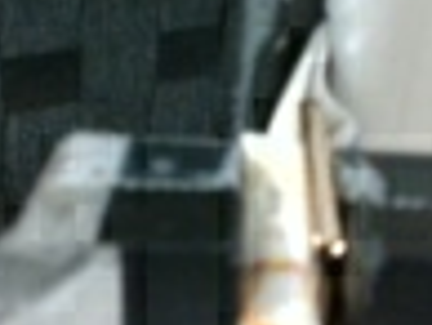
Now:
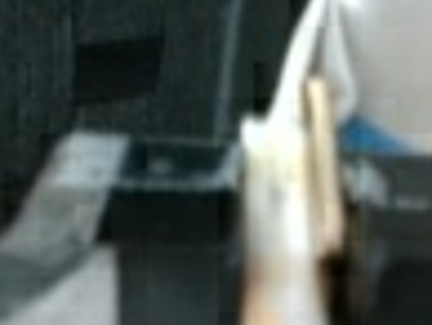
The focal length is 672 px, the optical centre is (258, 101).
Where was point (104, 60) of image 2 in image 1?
[28, 71]
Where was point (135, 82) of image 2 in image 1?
[61, 90]
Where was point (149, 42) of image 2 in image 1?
[68, 54]
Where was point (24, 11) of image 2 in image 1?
out of view
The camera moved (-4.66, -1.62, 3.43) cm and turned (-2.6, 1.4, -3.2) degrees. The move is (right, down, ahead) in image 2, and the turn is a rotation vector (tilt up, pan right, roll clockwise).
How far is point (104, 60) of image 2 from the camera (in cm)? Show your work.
In image 1: (28, 71)
Lens distortion: small
Corrected for the turn = (28, 71) rotated by (2.6, -1.4, 3.2) degrees = (12, 27)
Parallax in x = 12 − 104 = -92 px
Pixels from centre = 12 − 258 = -246 px
Depth = (focal length × move right − pixels from centre × move ahead) ÷ parallax = (672 × (-4.66) − (-246) × 3.43) ÷ (-92) = (-3131.52 − (-843.78)) ÷ (-92) = -2287.74 ÷ (-92) = 24.9 cm
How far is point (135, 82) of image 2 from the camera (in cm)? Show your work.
In image 1: (61, 90)
Lens distortion: small
Corrected for the turn = (61, 90) rotated by (2.6, -1.4, 3.2) degrees = (44, 48)
Parallax in x = 44 − 135 = -91 px
Pixels from centre = 44 − 258 = -214 px
Depth = (focal length × move right − pixels from centre × move ahead) ÷ parallax = (672 × (-4.66) − (-214) × 3.43) ÷ (-91) = (-3131.52 − (-734.02)) ÷ (-91) = -2397.5 ÷ (-91) = 26.3 cm
